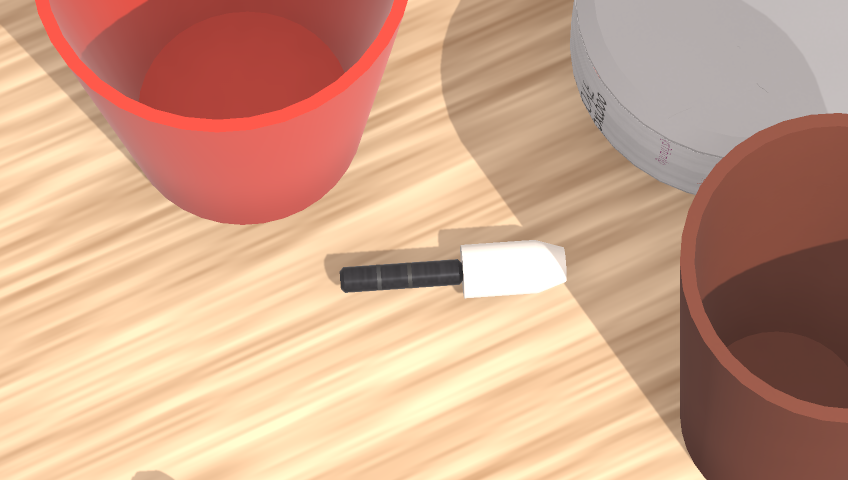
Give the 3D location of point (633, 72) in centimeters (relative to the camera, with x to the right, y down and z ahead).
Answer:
(5.0, -4.0, 64.2)

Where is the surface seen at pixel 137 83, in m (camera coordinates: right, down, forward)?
(-0.072, -0.039, 0.670)

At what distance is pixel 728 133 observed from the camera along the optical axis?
25.06 inches

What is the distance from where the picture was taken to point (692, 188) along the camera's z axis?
2.167ft

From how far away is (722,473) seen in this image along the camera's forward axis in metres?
0.62

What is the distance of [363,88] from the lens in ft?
1.96

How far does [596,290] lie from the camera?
65.9 centimetres

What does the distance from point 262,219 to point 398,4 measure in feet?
0.30

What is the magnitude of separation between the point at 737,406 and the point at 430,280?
11.6 centimetres

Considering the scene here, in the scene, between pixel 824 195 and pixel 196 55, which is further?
pixel 196 55

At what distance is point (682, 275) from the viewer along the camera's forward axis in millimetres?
547

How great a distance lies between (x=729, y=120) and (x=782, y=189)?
0.06 metres

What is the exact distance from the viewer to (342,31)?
66.5 cm

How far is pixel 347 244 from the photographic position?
0.66 metres

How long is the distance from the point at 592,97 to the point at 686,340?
11.0 cm

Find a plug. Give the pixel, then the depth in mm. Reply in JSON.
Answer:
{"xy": [472, 271], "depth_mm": 647}

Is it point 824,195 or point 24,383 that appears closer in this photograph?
point 824,195

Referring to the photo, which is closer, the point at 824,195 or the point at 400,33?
the point at 824,195
